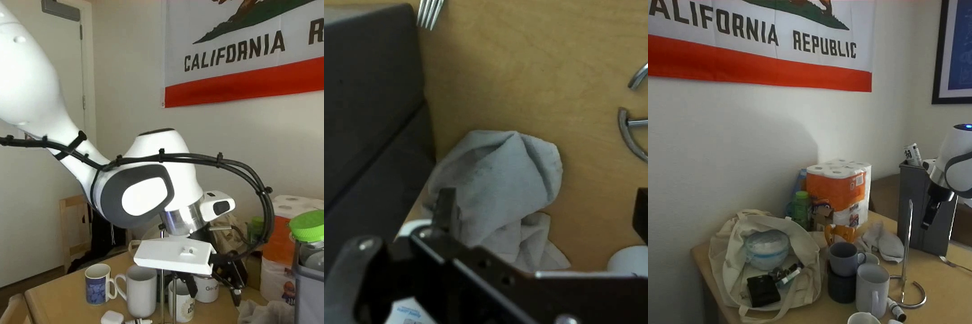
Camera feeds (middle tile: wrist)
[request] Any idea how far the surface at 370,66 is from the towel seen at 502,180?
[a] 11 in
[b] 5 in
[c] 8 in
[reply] c
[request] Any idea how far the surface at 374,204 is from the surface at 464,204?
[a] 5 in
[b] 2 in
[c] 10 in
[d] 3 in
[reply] a
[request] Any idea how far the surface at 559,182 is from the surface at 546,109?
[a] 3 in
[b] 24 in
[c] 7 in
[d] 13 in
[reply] a
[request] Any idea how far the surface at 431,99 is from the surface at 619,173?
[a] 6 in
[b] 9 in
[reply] b
